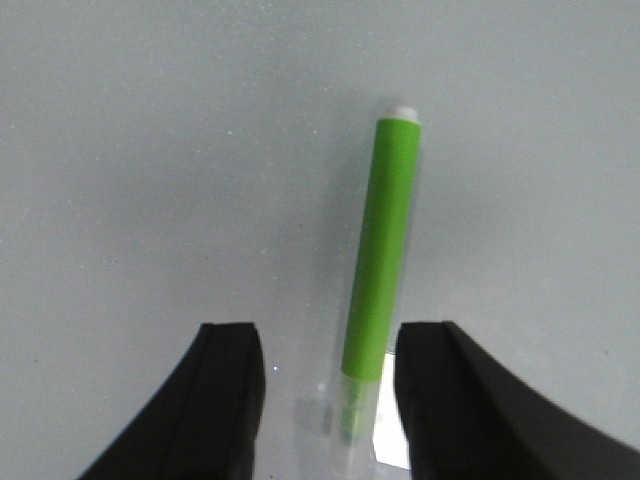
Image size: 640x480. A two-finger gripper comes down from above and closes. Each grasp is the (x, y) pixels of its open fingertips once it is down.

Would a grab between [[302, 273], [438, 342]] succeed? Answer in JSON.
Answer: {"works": true}

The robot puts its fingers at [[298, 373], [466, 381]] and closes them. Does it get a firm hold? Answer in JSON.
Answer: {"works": false, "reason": "off_balance"}

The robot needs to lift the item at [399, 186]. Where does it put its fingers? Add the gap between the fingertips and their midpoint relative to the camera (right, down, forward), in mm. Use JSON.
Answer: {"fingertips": [[298, 223], [466, 236]], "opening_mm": 61, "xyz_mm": [24, 0, 178]}

